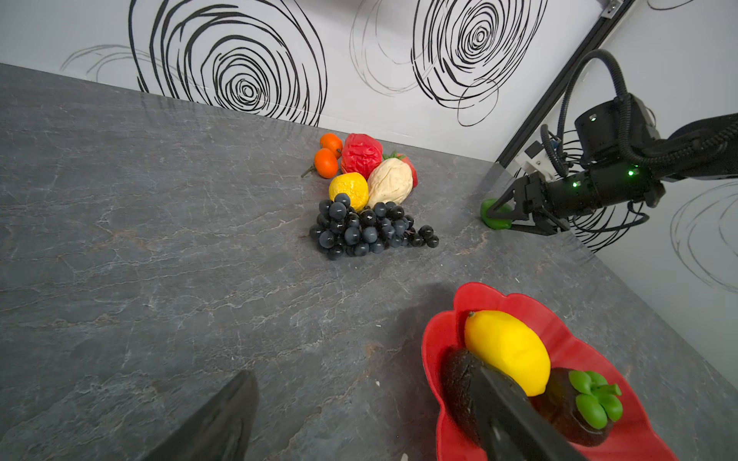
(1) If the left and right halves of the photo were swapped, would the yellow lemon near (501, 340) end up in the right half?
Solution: no
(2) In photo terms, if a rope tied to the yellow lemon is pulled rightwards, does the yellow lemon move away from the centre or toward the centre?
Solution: away from the centre
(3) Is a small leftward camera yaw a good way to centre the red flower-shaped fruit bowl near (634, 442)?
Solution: no
